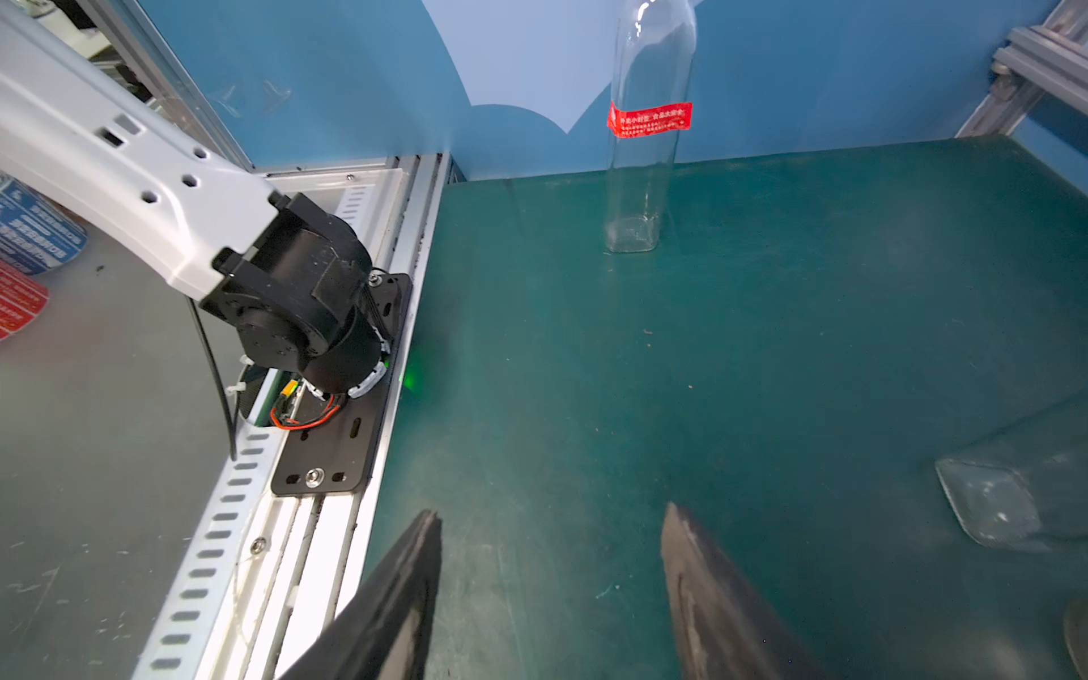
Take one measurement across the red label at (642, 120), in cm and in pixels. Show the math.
True size ≈ 6.5 cm
Edges: (608, 120), (691, 120)
Size in the image = 691 − 608 = 83 px
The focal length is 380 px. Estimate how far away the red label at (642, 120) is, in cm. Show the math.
Distance from the camera = focal length × true size / size in the image = 380 × 6.5 / 83 = 29.8 cm
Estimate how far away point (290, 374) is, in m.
0.35
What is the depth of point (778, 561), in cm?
24.8
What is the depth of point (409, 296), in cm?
39.5
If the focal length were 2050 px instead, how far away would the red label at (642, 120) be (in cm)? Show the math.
Distance from the camera = focal length × true size / size in the image = 2050 × 6.5 / 83 = 160.5 cm
